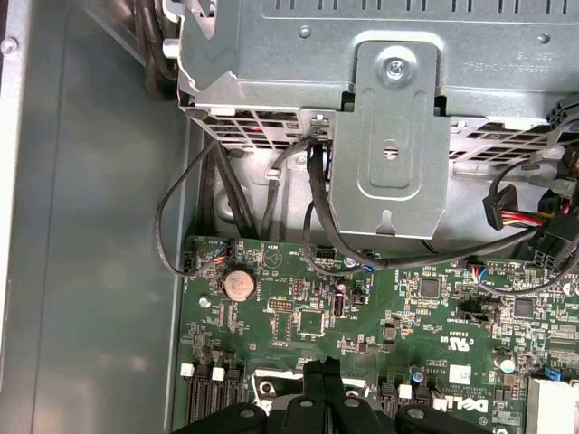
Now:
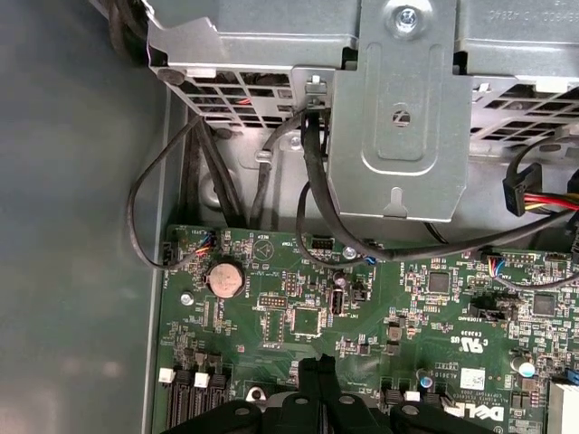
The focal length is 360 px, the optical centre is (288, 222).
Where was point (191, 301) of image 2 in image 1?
[208, 304]
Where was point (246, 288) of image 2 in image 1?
[257, 293]
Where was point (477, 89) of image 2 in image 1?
[455, 125]
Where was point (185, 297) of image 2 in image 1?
[202, 300]
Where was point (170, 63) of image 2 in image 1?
[197, 104]
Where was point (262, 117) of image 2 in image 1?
[272, 142]
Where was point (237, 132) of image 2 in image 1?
[249, 152]
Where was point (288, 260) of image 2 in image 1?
[294, 268]
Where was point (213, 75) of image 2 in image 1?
[233, 113]
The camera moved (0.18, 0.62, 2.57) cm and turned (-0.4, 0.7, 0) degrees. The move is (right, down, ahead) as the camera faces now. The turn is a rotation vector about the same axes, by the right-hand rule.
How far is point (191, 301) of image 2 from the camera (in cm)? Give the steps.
Same point in image 1: (208, 304)
Lens distortion: small
With the camera's turn undone = (208, 304) rotated by (0.4, -0.7, 0) degrees = (204, 302)
Shift in x = 204 - 191 = 13 px
Pixels from centre = 204 - 288 = -84 px
Depth = (focal length * move right - pixels from centre * move ahead) / shift = (360 * 0.18 - (-84) * 2.57) / 13 = (64.8 - (-215.88)) / 13 = 280.68 / 13 = 21.6 cm
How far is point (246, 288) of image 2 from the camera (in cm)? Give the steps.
Same point in image 1: (257, 293)
Lens distortion: small
With the camera's turn undone = (257, 293) rotated by (0.4, -0.7, 0) degrees = (253, 290)
Shift in x = 253 - 246 = 7 px, too small to triangulate
Depth ~ 21.3 cm
